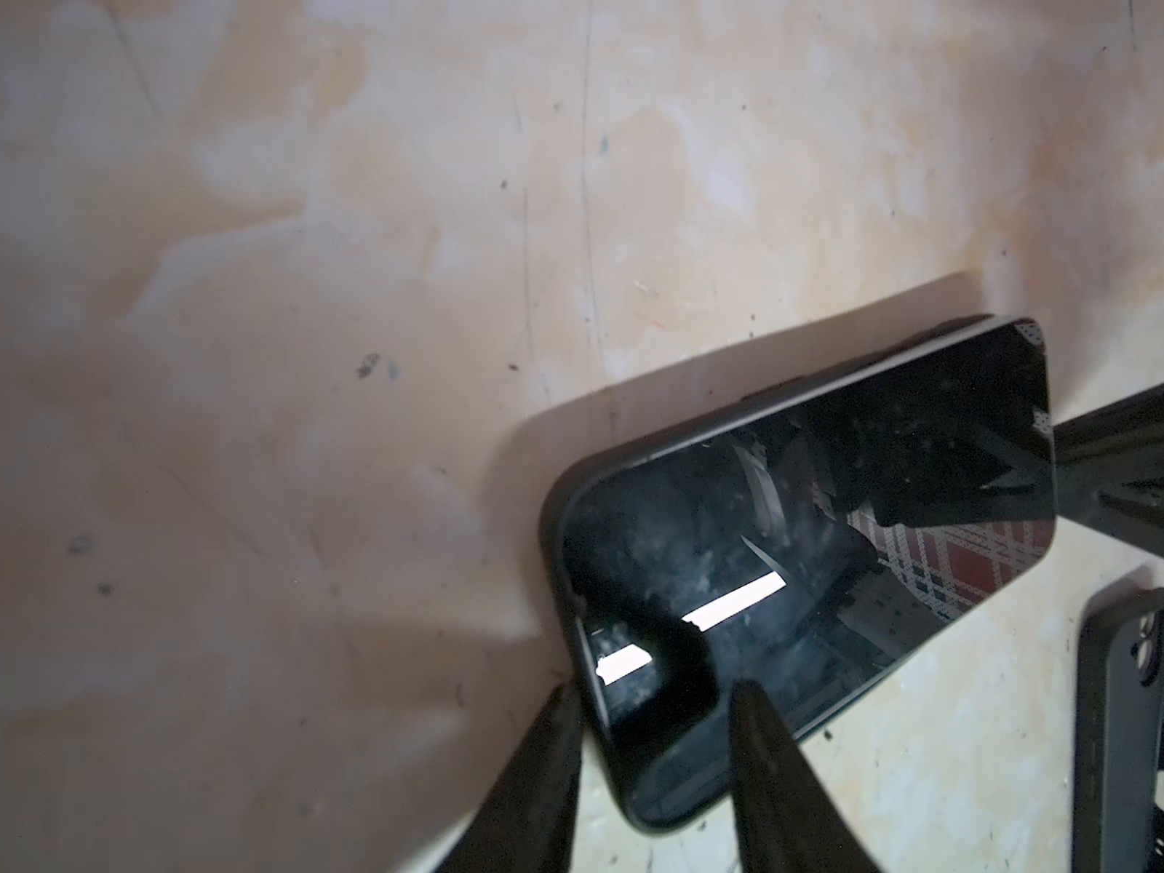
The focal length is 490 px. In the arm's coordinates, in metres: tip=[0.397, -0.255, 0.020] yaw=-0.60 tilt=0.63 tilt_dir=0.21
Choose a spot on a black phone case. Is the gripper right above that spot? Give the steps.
Black phone case: at (1132, 695)
Spot straight below the gripper: (647, 711)
Gap right in the image ~ 0.241 m
Gap up in the image ~ -0.060 m (as if seen from straight overhead; perspective puts the point's pixel above the landing spot)
Image right, in the arm's axes = (cos(yaw), sin(yaw)) = (cos(-0.60), sin(-0.60)) = (0.825, -0.565)
Image up, in the arm's axes = (-sin(yaw), cos(yaw)) = (0.565, 0.825)
Move = gap right * image right + gap up * image up = 0.241 * (0.825, -0.565) + (-0.060) * (0.565, 0.825) = (0.165, -0.186) m
Goal = tip + move = (0.397, -0.255) + (0.165, -0.186) = (0.562, -0.441) m
Distance to move = sqrt(0.165**2 + (-0.186)**2) = 0.249 m
Lined up (within 0.02 m)? 0.249 >= 0.02, so no
